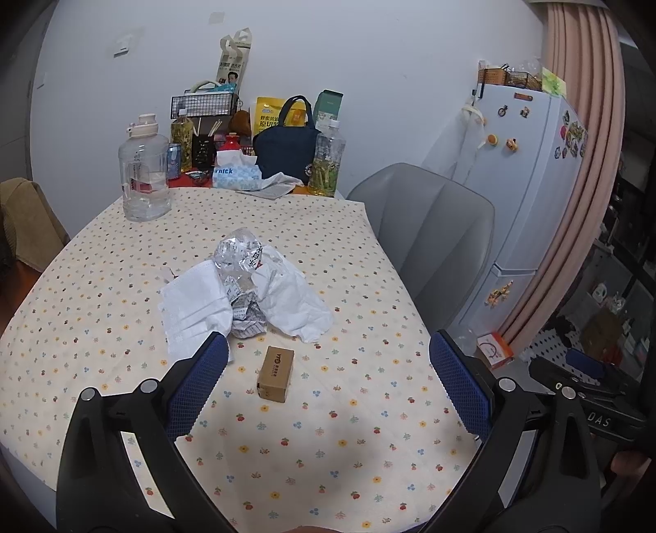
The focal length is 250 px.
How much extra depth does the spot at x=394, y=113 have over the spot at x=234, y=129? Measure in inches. Around 5.7 inches deeper.
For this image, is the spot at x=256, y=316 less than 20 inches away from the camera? yes
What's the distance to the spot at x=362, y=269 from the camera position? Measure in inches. I'd estimate 17.4 inches.
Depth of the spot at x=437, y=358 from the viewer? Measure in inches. Looks like 3.8 inches.
